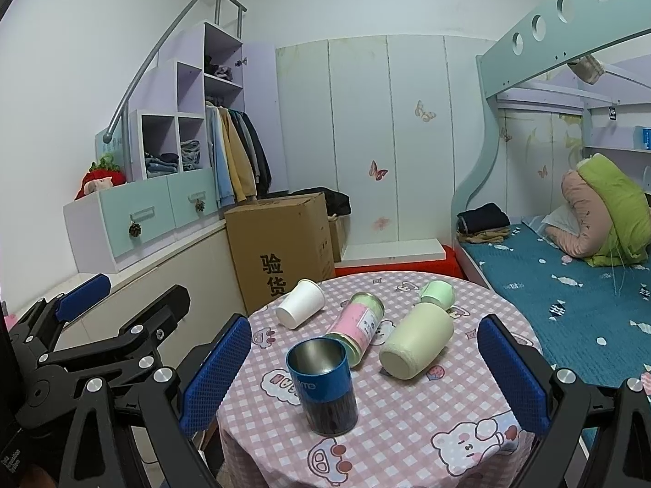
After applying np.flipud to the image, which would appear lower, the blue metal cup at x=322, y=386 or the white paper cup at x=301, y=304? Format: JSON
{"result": "the white paper cup"}
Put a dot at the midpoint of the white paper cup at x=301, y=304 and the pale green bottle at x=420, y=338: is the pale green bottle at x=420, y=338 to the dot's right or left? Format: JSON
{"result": "right"}
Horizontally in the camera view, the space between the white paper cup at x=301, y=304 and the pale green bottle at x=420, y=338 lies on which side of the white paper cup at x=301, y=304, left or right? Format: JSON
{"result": "right"}
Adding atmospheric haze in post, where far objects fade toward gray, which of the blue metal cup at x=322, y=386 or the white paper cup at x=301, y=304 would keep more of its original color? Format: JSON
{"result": "the blue metal cup"}
